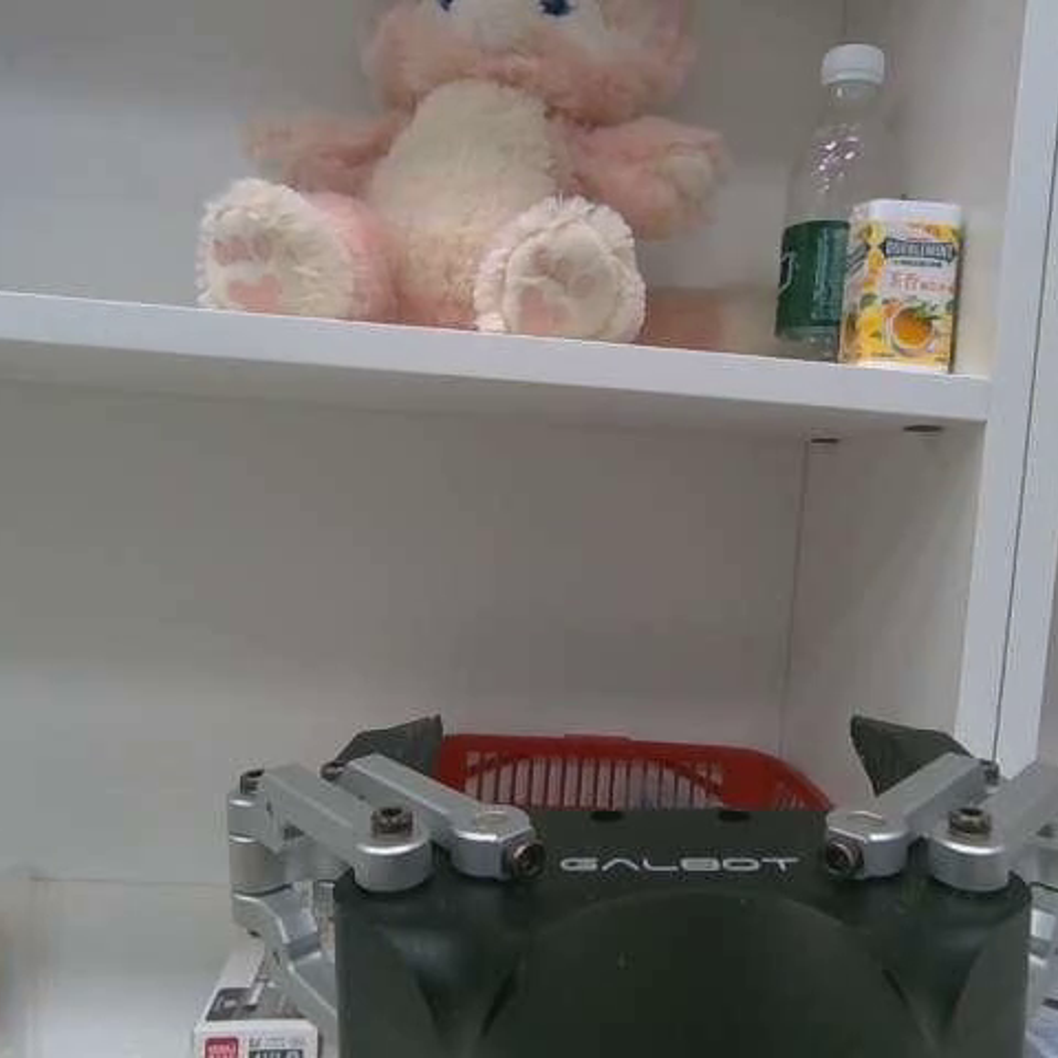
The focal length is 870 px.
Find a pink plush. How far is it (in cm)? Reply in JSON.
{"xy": [488, 208], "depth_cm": 42.0}
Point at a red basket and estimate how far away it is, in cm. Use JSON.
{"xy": [501, 770], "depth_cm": 57.6}
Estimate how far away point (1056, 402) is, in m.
0.36
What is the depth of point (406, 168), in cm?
43.4
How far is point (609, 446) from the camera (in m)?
0.58
